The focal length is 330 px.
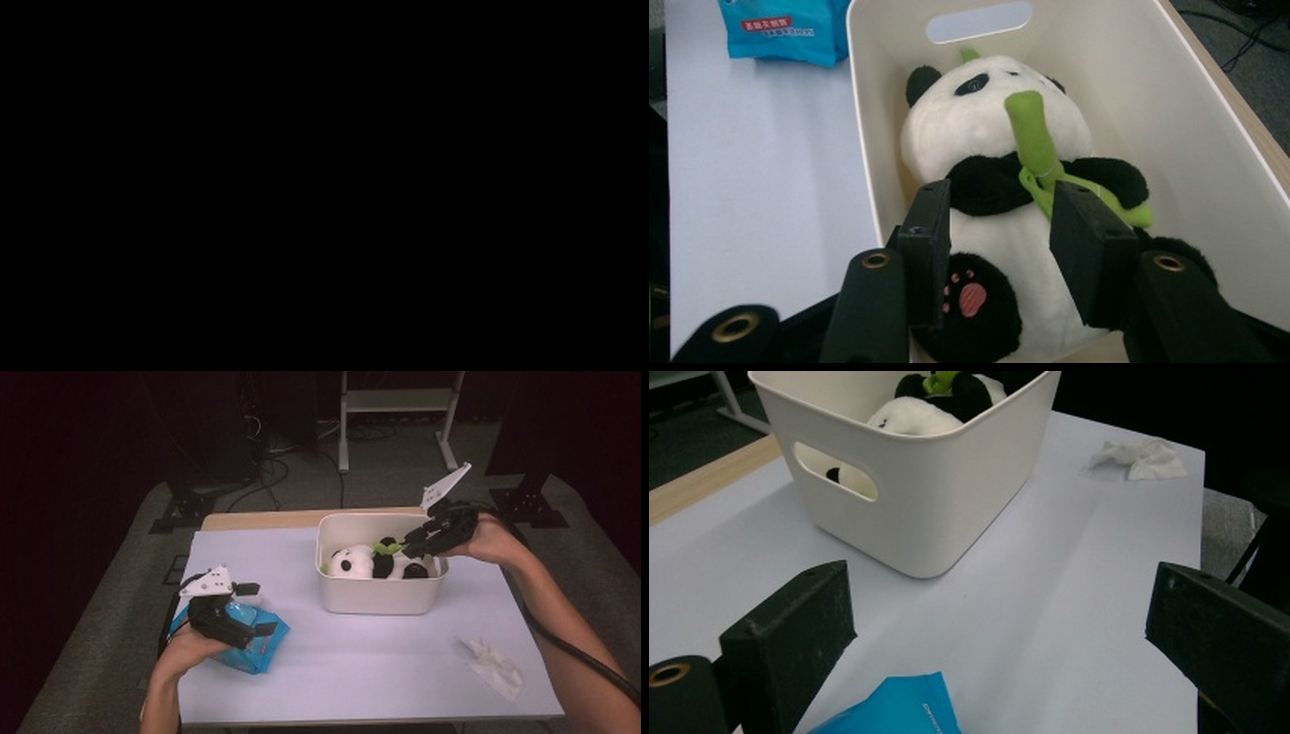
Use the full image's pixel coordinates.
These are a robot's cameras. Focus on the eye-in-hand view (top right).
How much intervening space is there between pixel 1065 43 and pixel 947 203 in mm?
229

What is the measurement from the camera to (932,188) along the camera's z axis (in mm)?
100

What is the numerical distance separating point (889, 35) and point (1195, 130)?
20.1 cm

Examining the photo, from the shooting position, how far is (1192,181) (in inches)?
7.88

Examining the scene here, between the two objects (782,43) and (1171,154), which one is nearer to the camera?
(1171,154)

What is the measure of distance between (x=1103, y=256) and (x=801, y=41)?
0.354 meters

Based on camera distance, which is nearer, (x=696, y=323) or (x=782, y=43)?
(x=696, y=323)

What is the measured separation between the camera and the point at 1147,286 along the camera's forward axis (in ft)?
0.200

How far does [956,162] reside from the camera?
0.201 metres

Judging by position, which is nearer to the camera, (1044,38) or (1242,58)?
(1044,38)

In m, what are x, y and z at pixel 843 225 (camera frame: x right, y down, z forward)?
(-0.113, 0.039, 0.294)

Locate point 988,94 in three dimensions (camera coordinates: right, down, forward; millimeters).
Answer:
(12, -53, 200)

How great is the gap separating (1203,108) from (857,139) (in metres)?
0.280

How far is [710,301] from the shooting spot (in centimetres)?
27.0

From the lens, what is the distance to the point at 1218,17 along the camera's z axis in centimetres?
132.5

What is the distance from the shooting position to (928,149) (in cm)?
20.8

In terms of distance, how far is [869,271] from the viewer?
0.213ft
